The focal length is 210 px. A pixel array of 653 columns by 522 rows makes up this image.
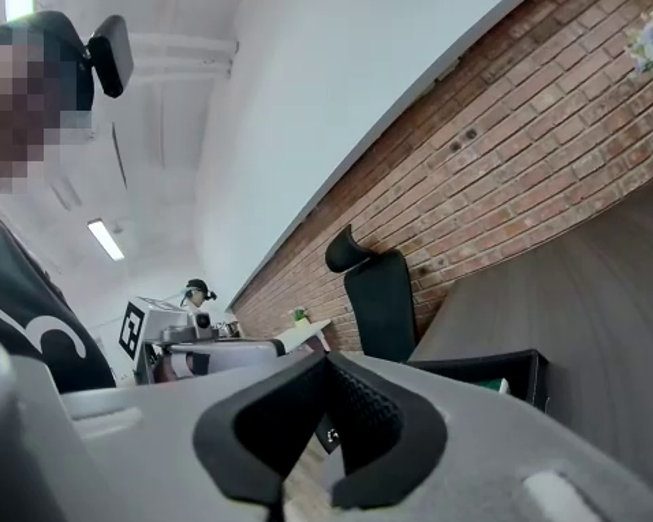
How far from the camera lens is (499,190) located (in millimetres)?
551

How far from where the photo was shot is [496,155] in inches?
20.31

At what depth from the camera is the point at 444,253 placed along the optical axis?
76.6 cm

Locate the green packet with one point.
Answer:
[491,384]

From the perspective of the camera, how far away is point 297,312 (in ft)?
5.774

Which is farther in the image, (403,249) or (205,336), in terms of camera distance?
(403,249)

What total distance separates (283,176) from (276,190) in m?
0.121

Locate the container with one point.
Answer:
[519,371]

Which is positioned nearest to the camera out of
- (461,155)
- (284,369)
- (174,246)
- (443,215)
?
(284,369)

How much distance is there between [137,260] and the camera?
314.7cm

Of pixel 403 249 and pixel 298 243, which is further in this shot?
pixel 298 243

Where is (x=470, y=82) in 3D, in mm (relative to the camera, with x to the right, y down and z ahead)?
(484, -595, 470)

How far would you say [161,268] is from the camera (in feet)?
11.113

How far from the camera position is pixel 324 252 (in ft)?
4.269

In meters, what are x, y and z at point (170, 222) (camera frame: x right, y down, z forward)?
(-2.606, -0.634, 2.939)

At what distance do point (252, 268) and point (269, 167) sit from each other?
105.3cm

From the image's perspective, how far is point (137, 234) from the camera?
8.822ft

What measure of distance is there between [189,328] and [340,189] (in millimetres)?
973

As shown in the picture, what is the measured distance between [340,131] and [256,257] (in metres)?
1.321
